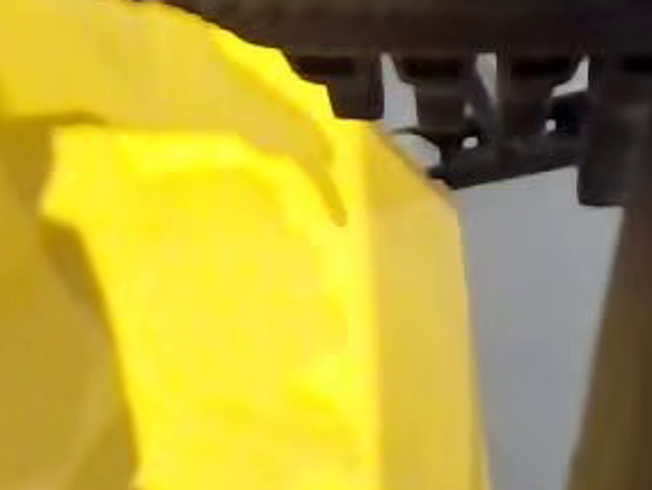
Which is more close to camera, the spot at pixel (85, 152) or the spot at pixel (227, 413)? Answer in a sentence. Between the spot at pixel (227, 413) and the spot at pixel (85, 152), the nearer to the camera turns out to be the spot at pixel (85, 152).
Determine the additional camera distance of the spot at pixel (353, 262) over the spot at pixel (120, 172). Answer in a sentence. How much farther the spot at pixel (353, 262) is than the spot at pixel (120, 172) from the camera: 9.9 cm.
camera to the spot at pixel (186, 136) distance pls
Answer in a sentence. In this image, the depth of the spot at pixel (186, 136) is roughly 18.5 cm.
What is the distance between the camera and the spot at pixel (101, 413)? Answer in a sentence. The spot at pixel (101, 413) has a depth from the camera of 15.3 cm.
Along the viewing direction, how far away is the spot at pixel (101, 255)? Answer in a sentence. The distance between the camera and the spot at pixel (101, 255) comes out to 15.6 cm.
